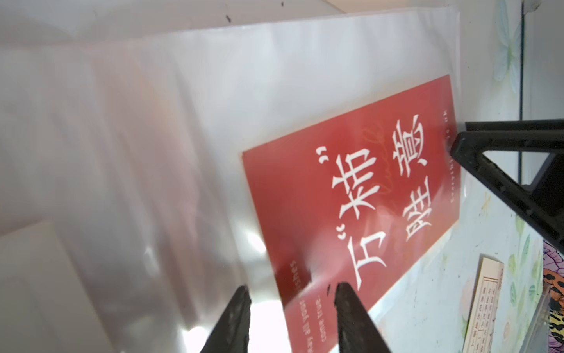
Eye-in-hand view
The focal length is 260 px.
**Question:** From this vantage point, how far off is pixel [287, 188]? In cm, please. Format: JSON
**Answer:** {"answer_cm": 10.0}

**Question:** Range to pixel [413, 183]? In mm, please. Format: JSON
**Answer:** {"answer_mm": 145}

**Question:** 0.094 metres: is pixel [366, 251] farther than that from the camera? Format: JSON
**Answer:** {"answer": true}

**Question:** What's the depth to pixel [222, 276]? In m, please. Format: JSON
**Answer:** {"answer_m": 0.095}

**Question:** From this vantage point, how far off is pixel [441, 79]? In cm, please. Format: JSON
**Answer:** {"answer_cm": 16.1}

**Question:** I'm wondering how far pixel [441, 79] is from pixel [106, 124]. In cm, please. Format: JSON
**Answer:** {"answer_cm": 18.1}

